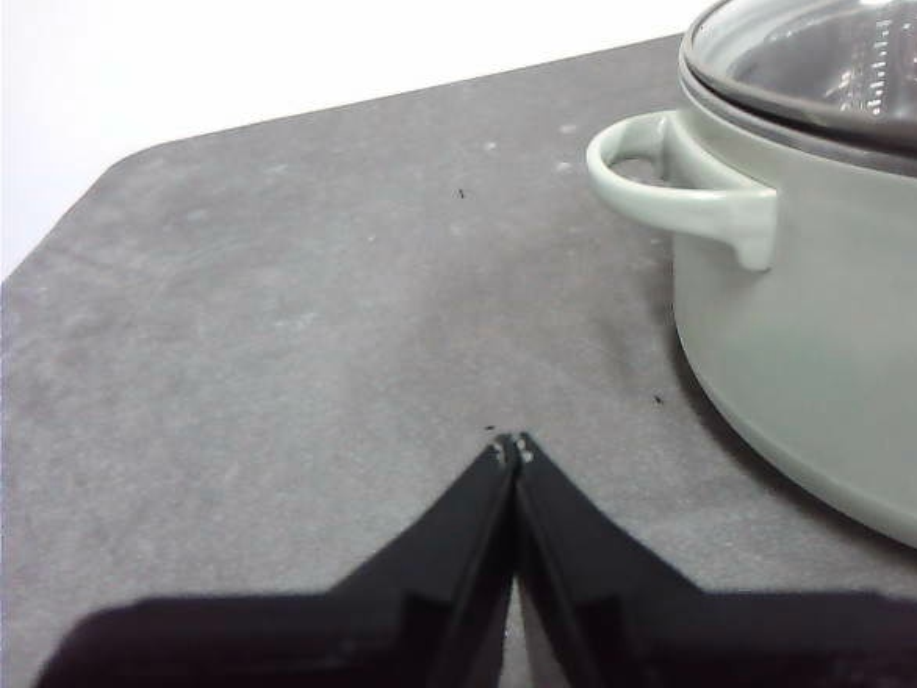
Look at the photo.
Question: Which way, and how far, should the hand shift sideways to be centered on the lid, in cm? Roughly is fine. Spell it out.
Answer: right fifteen centimetres

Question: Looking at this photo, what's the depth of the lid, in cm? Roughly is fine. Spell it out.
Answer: thirty centimetres

